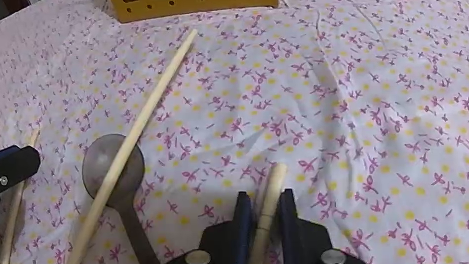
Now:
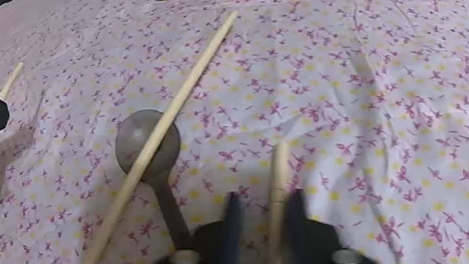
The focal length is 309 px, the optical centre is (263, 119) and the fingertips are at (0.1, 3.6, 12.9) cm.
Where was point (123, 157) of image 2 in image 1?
[90, 182]
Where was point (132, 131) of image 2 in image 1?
[98, 156]
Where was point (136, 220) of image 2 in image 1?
[105, 245]
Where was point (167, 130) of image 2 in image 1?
[130, 154]
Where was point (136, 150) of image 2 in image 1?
[101, 175]
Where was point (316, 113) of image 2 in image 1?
[278, 127]
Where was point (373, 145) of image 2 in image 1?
[337, 157]
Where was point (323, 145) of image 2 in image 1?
[285, 160]
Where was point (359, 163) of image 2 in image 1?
[322, 177]
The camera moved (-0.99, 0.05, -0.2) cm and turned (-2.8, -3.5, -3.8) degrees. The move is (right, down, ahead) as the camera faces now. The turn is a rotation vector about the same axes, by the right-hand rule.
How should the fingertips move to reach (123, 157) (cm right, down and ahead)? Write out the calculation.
Same point in image 1: (90, 182)
Lens distortion: too large to triangulate
Estimated depth ≈ 14.5 cm
Right of the camera ≈ -7.1 cm
Down from the camera ≈ 1.9 cm
From the fingertips = (right, down, depth) - fingertips = (-7.1, 1.9, 14.5) - (0.1, 3.6, 12.9) = (-7.2, -1.7, 1.6) cm
Would the fingertips close on that exact spot? no
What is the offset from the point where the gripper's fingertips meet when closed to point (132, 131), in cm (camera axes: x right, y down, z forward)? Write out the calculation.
Same point in image 1: (98, 156)
Lens distortion: too large to triangulate
Estimated depth ≈ 15.1 cm
Right of the camera ≈ -6.8 cm
Down from the camera ≈ 0.6 cm
From the fingertips = (right, down, depth) - fingertips = (-6.8, 0.6, 15.1) - (0.1, 3.6, 12.9) = (-6.9, -3.0, 2.2) cm
Would the fingertips close on that exact spot? no
